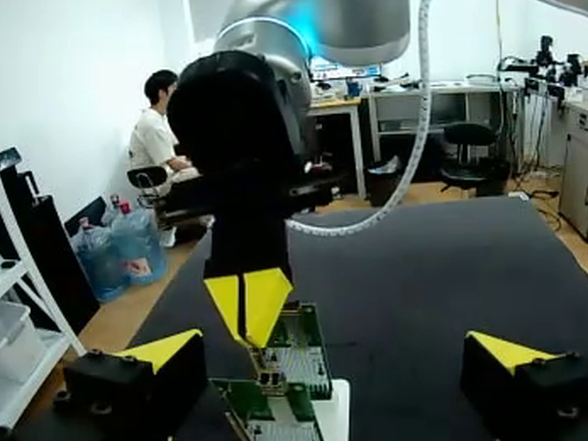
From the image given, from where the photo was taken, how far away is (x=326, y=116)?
2466 mm

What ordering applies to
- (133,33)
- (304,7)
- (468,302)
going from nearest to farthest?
1. (304,7)
2. (468,302)
3. (133,33)

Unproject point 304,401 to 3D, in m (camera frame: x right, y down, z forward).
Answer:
(0.004, 0.116, 0.209)

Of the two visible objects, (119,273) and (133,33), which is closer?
(119,273)

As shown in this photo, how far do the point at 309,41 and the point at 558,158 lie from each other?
2690 mm

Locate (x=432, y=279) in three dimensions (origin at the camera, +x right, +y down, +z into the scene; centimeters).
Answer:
(20.1, 8.7, 48.9)

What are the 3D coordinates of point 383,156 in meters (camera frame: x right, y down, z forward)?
(0.690, -0.491, 2.665)

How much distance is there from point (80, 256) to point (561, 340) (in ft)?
7.005

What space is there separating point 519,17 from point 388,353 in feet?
10.135

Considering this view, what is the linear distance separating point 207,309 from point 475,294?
392 millimetres

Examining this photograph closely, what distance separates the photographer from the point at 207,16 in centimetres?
280.3

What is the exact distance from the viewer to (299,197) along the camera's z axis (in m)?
0.225

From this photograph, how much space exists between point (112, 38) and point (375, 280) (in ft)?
9.358

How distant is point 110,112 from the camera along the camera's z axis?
2419mm

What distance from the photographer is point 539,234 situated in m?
0.513

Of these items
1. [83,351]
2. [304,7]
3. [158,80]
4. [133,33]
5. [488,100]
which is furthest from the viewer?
[133,33]

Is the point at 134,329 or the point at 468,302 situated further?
the point at 134,329

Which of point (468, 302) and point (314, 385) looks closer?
point (314, 385)

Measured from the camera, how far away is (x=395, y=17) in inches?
10.45

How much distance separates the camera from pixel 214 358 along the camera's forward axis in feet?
1.419

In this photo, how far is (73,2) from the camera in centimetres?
184.7

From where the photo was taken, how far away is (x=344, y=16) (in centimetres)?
26.7

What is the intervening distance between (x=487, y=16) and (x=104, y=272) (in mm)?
3353
